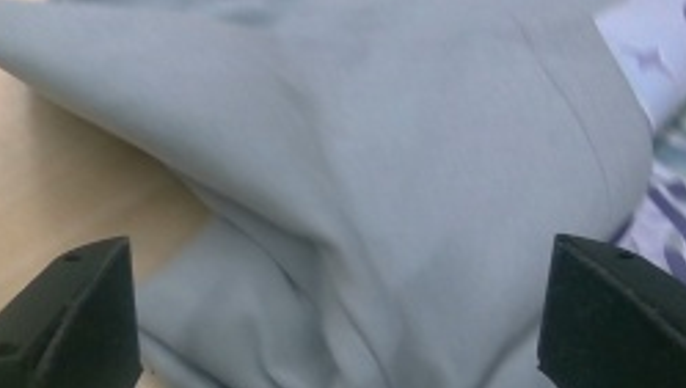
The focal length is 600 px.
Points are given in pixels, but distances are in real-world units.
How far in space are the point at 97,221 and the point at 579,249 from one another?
11.5 cm

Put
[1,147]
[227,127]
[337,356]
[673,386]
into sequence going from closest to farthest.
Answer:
[673,386] < [337,356] < [227,127] < [1,147]

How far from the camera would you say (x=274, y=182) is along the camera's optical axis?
5.01 inches

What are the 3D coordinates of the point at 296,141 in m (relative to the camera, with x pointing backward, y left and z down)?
(-0.140, 0.011, -0.012)

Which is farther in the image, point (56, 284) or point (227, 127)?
point (227, 127)

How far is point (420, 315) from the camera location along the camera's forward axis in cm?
12.2

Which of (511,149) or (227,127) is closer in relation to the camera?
(227,127)

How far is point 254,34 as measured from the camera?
0.557 ft

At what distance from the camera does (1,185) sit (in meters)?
0.153

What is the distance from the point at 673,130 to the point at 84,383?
18.6cm

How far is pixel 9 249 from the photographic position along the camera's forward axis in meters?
0.143

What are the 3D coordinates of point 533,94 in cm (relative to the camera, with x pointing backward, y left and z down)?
(-18.1, -5.4, -2.8)

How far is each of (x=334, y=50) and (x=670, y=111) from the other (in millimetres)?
103

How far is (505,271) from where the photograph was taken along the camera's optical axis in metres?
0.138

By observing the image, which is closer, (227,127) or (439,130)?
(227,127)

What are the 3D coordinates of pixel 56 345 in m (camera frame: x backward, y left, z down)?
(-0.066, 0.034, 0.018)

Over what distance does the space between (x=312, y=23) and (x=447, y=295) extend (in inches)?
4.06

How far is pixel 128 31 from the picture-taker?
138mm

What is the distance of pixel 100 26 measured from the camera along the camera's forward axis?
0.136 metres

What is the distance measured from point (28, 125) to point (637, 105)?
176 millimetres

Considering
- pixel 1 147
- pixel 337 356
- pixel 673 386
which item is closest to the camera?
pixel 673 386

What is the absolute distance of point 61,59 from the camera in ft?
0.408

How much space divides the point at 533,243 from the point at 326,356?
2.36 inches
